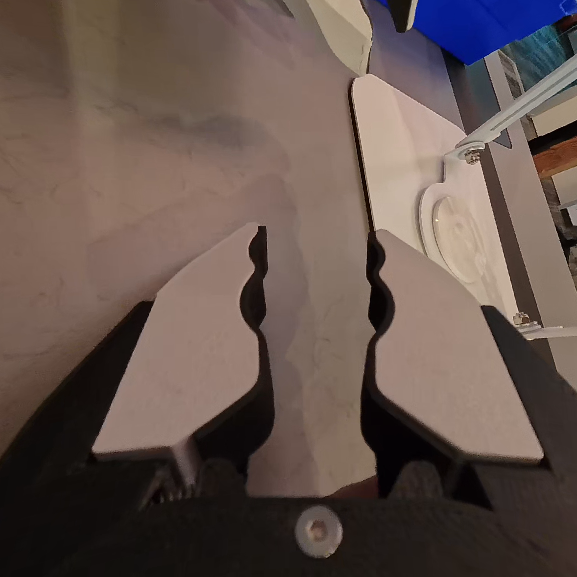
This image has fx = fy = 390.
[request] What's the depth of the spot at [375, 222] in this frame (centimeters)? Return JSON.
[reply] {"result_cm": 21.7}
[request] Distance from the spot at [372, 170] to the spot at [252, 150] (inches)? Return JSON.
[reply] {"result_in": 3.3}
